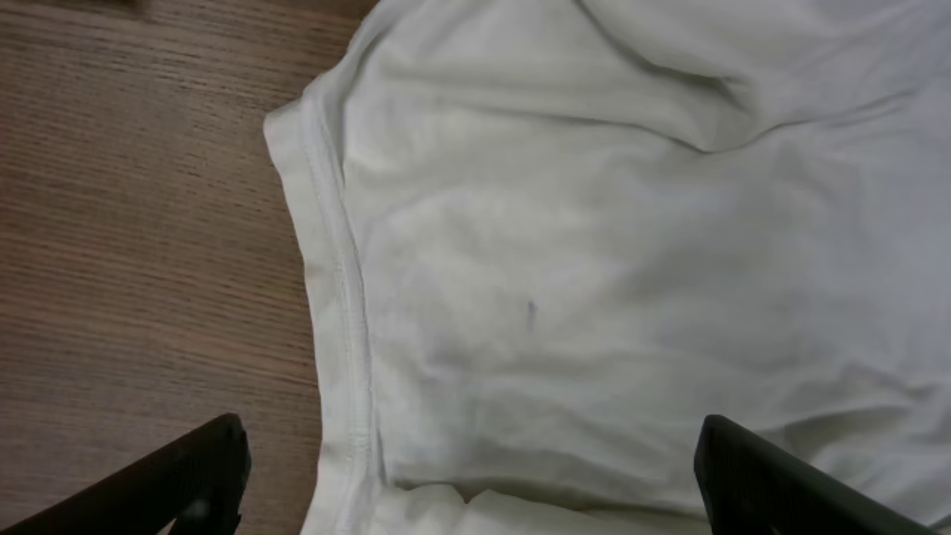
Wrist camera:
**am I lined up on the white garment at (618, 187) to within 3 cm**
no

**I'd like the distance from the camera to the white garment at (618, 187).**
18.5 cm

